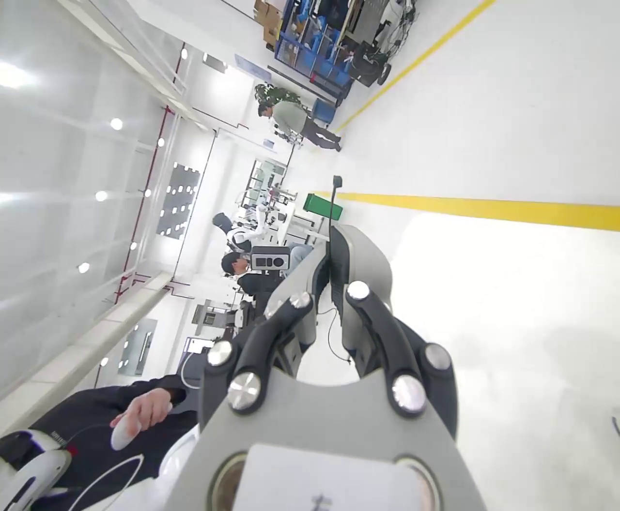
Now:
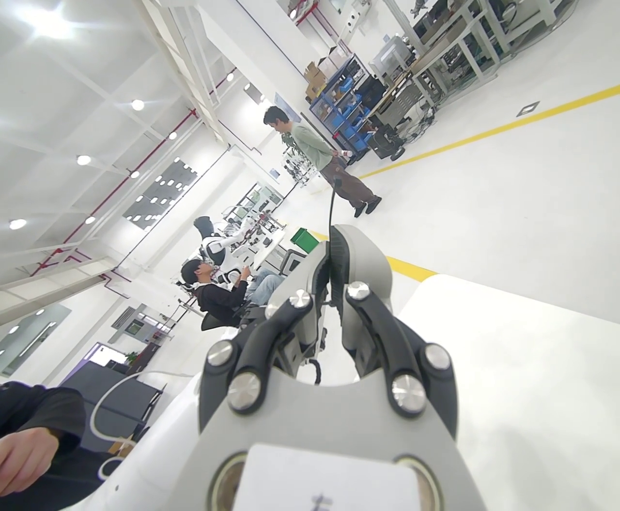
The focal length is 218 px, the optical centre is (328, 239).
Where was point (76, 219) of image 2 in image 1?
[123, 248]
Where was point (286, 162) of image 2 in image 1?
[275, 127]
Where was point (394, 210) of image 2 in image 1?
[393, 144]
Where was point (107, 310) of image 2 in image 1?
[183, 312]
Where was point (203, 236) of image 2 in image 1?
[225, 231]
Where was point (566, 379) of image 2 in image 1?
[513, 284]
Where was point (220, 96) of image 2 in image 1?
[184, 80]
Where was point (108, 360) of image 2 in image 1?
[201, 348]
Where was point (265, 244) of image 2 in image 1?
[281, 220]
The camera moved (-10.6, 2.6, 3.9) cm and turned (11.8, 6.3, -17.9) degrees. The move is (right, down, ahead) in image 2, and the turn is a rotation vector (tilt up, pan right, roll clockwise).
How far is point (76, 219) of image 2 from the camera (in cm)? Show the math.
Same point in image 1: (123, 248)
Lens distortion: small
Corrected for the turn = (123, 248) rotated by (-11.8, -6.3, 17.9) degrees = (74, 221)
Shift in x = 74 − 76 = -2 px, too small to triangulate
Estimated depth ≈ 513.7 cm
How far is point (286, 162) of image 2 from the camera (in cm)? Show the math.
Same point in image 1: (275, 127)
Lens distortion: small
Corrected for the turn = (275, 127) rotated by (-11.8, -6.3, 17.9) degrees = (283, 163)
Shift in x = 283 − 286 = -3 px, too small to triangulate
Estimated depth ≈ 668.6 cm
